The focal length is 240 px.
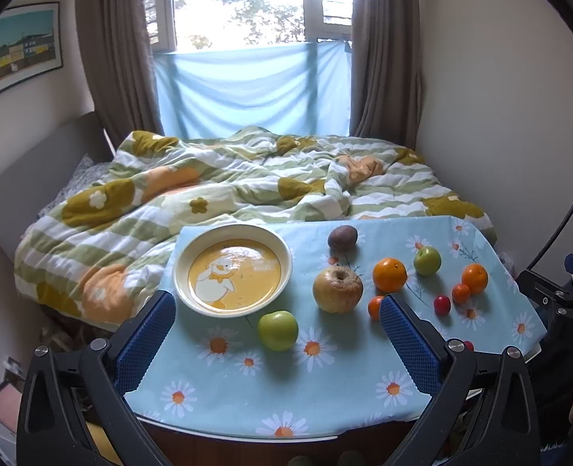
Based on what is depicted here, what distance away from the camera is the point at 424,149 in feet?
4.211

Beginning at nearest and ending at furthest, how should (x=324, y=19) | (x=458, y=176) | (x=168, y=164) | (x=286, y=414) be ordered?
(x=286, y=414) < (x=168, y=164) < (x=458, y=176) < (x=324, y=19)

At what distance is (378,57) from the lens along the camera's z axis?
1.078 meters

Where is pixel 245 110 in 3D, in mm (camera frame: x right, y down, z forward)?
(-273, -825, 1462)

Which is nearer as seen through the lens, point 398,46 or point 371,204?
point 371,204

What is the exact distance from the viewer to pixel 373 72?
3.796 feet

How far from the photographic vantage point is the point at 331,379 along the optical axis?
0.904ft

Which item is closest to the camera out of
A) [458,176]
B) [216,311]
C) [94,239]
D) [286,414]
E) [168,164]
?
[286,414]

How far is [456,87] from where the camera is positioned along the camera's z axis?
2.714ft

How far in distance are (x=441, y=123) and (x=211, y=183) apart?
4.112ft

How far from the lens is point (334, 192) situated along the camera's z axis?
2.591ft

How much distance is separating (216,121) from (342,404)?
1.679 metres

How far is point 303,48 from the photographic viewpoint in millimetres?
1214

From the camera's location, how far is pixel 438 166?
1168mm

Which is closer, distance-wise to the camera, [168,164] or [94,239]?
[94,239]

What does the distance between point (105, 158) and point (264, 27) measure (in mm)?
1359

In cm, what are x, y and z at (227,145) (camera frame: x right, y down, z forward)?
(-30.8, -45.8, 117.8)

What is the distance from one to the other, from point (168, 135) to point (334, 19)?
1.397 meters

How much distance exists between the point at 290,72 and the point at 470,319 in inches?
62.59

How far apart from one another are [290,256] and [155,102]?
144.0 cm

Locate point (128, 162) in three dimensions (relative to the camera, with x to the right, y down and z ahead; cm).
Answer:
(-75.5, -33.2, 94.5)

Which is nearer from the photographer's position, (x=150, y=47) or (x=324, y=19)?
(x=150, y=47)

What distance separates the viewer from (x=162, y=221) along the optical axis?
2.510 feet
